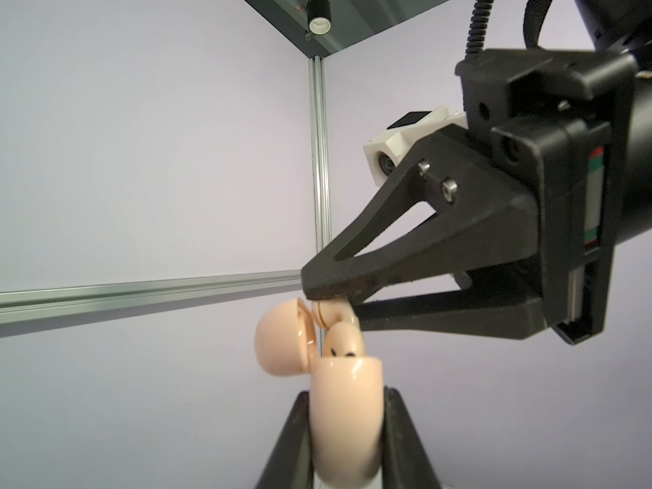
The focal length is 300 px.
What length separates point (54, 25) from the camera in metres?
0.39

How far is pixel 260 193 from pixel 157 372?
0.35 metres

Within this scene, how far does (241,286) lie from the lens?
584 mm

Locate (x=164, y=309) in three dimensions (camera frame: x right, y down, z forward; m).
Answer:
(-0.244, 0.091, 0.490)

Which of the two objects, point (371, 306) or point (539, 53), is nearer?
point (539, 53)

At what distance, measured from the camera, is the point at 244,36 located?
646mm

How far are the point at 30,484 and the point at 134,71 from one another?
0.49m

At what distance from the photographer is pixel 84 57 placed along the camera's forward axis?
418 millimetres

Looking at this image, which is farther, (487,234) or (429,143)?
(429,143)

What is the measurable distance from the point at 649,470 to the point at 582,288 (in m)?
0.65

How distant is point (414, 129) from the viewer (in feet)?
0.57

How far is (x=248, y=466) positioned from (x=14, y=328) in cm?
43.1

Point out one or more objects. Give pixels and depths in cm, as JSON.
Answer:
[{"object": "pale pink charging case", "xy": [347, 428], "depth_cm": 7.7}]

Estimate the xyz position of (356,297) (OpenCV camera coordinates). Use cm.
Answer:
(1.3, 2.0, 12.7)

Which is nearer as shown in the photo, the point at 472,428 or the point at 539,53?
the point at 539,53

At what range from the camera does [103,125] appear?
43.4 centimetres

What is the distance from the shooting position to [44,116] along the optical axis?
1.265 feet

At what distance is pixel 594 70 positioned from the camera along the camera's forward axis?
2.70 inches
